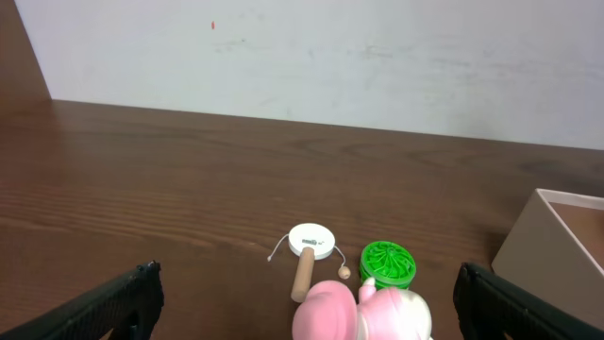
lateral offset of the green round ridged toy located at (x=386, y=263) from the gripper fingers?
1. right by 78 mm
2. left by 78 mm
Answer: 1
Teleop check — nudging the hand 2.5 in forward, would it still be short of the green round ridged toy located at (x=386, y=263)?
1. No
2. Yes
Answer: 2
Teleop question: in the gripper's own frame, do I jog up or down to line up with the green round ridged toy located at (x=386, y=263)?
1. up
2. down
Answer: 2
